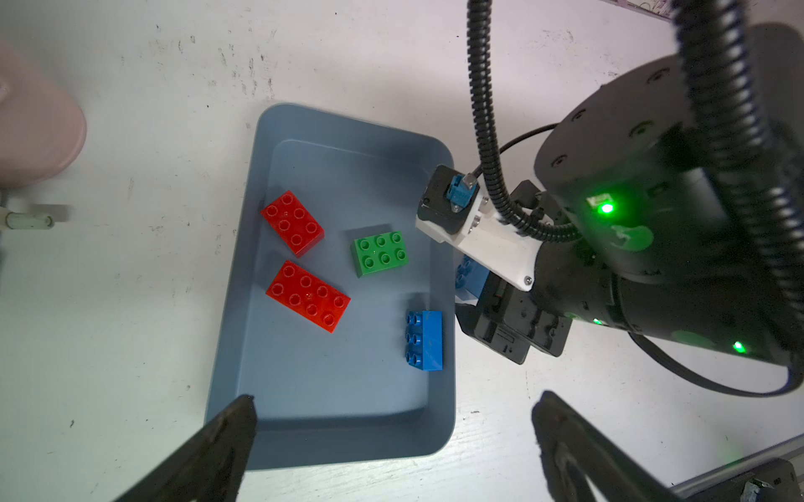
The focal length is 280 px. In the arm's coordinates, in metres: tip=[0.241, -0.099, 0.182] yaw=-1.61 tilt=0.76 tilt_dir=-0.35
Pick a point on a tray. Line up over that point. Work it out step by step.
Tray: at (348, 444)
Where the gripper would land: (344, 354)
Offset right in the image ≈ 0.004 m
Offset up in the image ≈ -0.063 m
Image right, in the arm's axes = (cos(yaw), sin(yaw)) = (cos(-1.61), sin(-1.61)) = (-0.039, -0.999)
Image up, in the arm's axes = (-sin(yaw), cos(yaw)) = (0.999, -0.039)
Move = offset right · image right + offset up · image up = 0.004 · (-0.039, -0.999) + (-0.063) · (0.999, -0.039) = (-0.063, -0.002) m
Goal = tip + move = (0.241, -0.099) + (-0.063, -0.002) = (0.178, -0.101) m
Distance to move = √((-0.063)² + (-0.002)²) = 0.063 m
Already lined up (within 0.02 m)? 0.063 ≥ 0.02, so no
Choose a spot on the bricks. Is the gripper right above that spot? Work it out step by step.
Bricks: at (306, 295)
Where the gripper would land: (344, 354)
Offset right in the image ≈ -0.036 m
Offset up in the image ≈ 0.048 m
Image right, in the arm's axes = (cos(yaw), sin(yaw)) = (cos(-1.61), sin(-1.61)) = (-0.039, -0.999)
Image up, in the arm's axes = (-sin(yaw), cos(yaw)) = (0.999, -0.039)
Move = offset right · image right + offset up · image up = -0.036 · (-0.039, -0.999) + 0.048 · (0.999, -0.039) = (0.049, 0.034) m
Goal = tip + move = (0.241, -0.099) + (0.049, 0.034) = (0.290, -0.065) m
Distance to move = √(0.049² + 0.034²) = 0.060 m
Lined up (within 0.02 m)? 0.060 ≥ 0.02, so no
